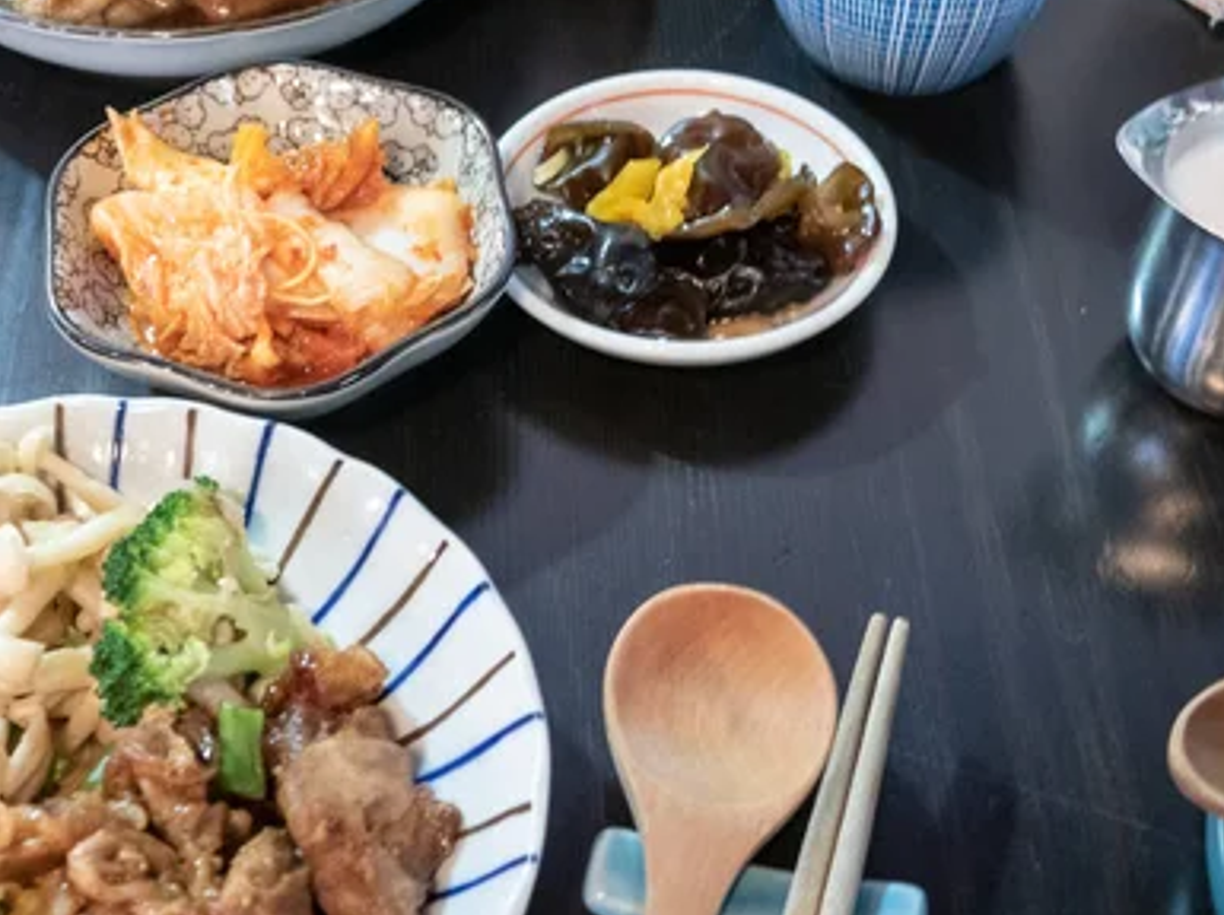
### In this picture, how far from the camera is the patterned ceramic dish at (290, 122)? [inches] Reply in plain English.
Along the camera's viewing axis, the patterned ceramic dish at (290, 122) is 23.7 inches out.

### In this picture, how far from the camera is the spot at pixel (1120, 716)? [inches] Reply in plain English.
Along the camera's viewing axis, the spot at pixel (1120, 716) is 20.4 inches out.

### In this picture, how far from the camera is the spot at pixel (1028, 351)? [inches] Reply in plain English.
Along the camera's viewing axis, the spot at pixel (1028, 351) is 23.0 inches out.

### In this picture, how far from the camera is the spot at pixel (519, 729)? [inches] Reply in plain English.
Along the camera's viewing axis, the spot at pixel (519, 729) is 18.8 inches out.

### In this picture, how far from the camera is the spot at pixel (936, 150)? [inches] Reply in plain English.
Along the camera's viewing axis, the spot at pixel (936, 150) is 24.6 inches out.

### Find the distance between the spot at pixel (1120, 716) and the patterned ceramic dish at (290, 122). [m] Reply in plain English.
Between the spot at pixel (1120, 716) and the patterned ceramic dish at (290, 122), the distance is 0.236 meters.

